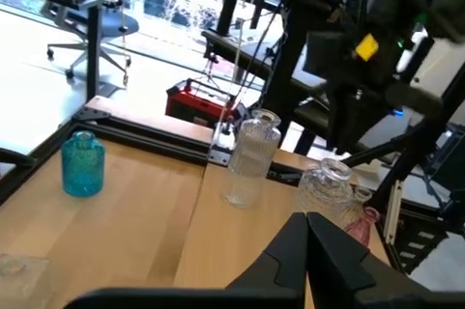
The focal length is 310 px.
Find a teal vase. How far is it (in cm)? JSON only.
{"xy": [84, 164], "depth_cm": 51.0}
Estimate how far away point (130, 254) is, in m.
0.481
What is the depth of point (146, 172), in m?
0.639
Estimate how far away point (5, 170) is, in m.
0.535
